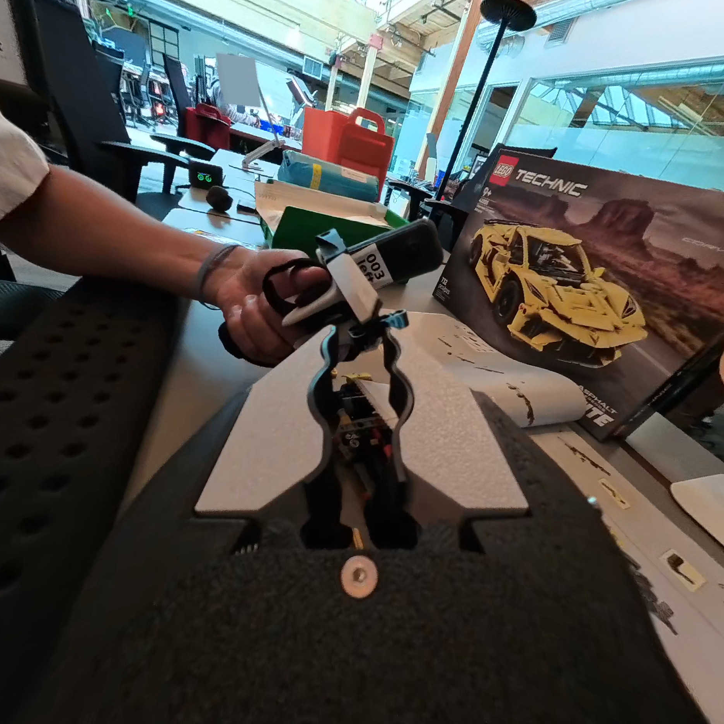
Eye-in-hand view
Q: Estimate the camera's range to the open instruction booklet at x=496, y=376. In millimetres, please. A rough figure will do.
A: 349
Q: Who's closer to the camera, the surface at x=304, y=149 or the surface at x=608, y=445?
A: surface at x=608, y=445
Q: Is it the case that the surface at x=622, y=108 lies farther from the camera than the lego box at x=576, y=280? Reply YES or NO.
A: YES
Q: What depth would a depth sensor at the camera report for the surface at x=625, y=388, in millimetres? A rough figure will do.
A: 347
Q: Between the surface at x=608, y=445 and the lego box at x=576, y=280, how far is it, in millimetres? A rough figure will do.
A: 207
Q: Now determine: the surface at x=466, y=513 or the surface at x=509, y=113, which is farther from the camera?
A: surface at x=509, y=113
